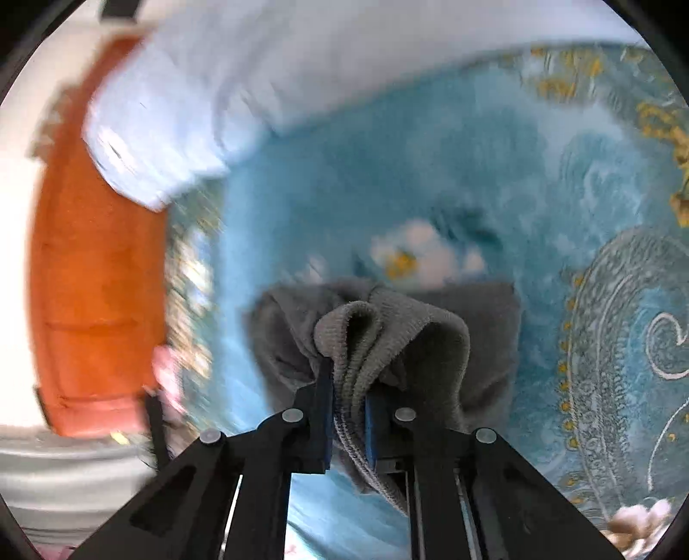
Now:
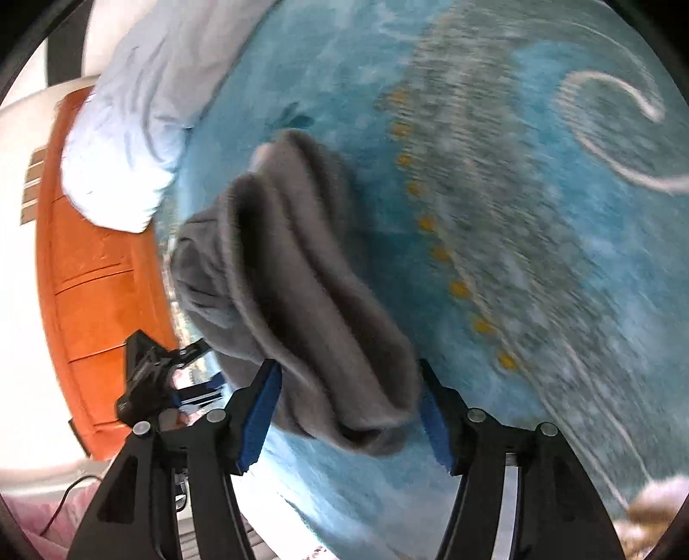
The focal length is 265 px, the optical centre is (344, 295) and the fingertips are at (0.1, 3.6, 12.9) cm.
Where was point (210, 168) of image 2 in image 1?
[310, 195]
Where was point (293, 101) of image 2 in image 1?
[479, 207]
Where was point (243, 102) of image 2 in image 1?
[401, 158]
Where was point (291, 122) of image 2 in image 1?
[477, 231]
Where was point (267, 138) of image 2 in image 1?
[434, 222]
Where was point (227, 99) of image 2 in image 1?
[365, 138]
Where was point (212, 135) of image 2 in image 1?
[323, 159]
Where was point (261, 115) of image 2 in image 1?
[429, 190]
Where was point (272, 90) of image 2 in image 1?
[451, 174]
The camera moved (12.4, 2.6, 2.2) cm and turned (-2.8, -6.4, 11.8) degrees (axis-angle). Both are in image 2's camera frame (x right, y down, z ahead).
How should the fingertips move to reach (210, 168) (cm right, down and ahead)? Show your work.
Match in image 1: (310, 195)
Lens distortion: too large to triangulate
Estimated depth ~ 23.4 cm
Right of the camera ~ -14.4 cm
Down from the camera ~ -13.7 cm
Offset = (right, down, depth) - fingertips = (-14.4, -13.7, 23.4) - (0.1, 3.6, 12.9) = (-14.5, -17.3, 10.5) cm
Is that point where the fingertips would close? no
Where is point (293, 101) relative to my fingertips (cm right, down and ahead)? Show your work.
Match in image 1: (479, 207)
Lens distortion: too large to triangulate
Estimated depth ~ 11.5 cm
Right of the camera ~ -2.8 cm
Down from the camera ~ -10.7 cm
Offset = (right, down, depth) - fingertips = (-2.8, -10.7, 11.5) - (0.1, 3.6, 12.9) = (-2.9, -14.3, -1.4) cm
Is that point where the fingertips would close? no
